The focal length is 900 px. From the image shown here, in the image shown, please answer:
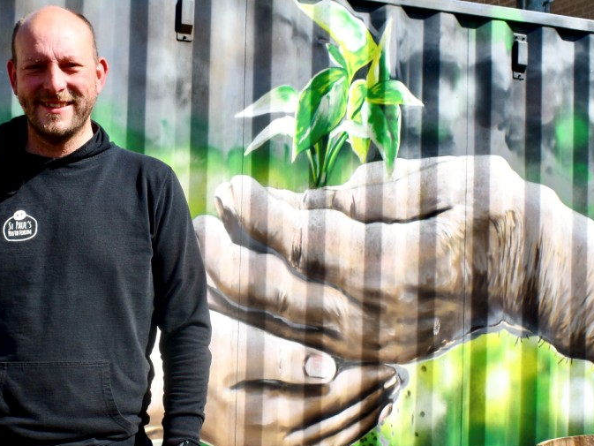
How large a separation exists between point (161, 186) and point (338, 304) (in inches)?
68.1

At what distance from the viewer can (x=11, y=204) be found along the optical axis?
224cm

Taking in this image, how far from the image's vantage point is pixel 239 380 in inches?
147

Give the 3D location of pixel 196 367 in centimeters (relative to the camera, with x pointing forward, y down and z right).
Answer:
(234, 37, -26)

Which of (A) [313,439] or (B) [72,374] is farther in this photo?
(A) [313,439]

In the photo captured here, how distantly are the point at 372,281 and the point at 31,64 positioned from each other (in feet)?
6.87

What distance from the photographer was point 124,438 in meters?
2.24

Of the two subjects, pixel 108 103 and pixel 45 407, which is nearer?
pixel 45 407

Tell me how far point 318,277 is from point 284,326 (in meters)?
0.25

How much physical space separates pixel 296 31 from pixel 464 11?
0.86 meters

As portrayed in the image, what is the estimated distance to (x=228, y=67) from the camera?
3.77m

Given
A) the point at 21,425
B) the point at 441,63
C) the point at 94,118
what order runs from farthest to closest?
the point at 441,63 → the point at 94,118 → the point at 21,425

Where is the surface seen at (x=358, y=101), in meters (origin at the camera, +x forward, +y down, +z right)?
(4.01, -0.54, 0.28)

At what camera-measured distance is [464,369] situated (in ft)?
13.6

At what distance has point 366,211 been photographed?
398 centimetres

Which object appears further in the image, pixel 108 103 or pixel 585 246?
pixel 585 246

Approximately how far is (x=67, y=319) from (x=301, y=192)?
1.83 metres

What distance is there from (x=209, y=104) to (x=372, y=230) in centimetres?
90

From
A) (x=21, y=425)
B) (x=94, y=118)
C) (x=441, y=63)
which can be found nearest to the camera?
(x=21, y=425)

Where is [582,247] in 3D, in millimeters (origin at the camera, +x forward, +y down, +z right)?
(4418, 123, 1416)

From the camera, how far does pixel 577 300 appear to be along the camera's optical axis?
4.39 m

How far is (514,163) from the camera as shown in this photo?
430 centimetres

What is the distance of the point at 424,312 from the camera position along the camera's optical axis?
13.3 feet
